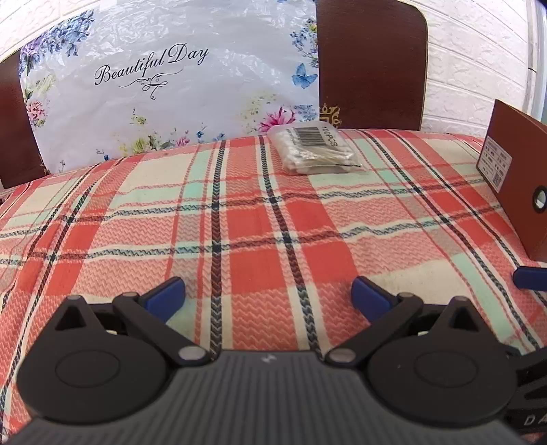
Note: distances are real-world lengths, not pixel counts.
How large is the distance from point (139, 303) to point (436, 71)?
1.768ft

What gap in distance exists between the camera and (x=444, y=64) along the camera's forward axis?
325 mm

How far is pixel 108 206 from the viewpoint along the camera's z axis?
209 mm

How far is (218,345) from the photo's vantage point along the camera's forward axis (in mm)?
113

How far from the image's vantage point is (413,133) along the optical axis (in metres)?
0.333

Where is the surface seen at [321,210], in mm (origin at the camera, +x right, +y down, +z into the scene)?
(43, -8, 199)

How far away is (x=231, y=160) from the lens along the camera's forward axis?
0.269 metres

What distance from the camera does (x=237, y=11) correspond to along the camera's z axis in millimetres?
246

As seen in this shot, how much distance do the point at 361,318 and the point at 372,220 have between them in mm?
90

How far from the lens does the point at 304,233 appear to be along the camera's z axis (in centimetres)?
17.7

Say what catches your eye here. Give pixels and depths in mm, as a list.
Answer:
- plaid tablecloth [239, 233]: 178 mm

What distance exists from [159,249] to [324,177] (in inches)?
6.30

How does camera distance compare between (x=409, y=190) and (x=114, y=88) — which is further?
(x=114, y=88)

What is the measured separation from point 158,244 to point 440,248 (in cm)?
20.9

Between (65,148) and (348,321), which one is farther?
(65,148)

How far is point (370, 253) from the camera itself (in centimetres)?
16.1

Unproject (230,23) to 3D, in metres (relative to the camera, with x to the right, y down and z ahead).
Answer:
(-0.046, -0.252, 0.255)
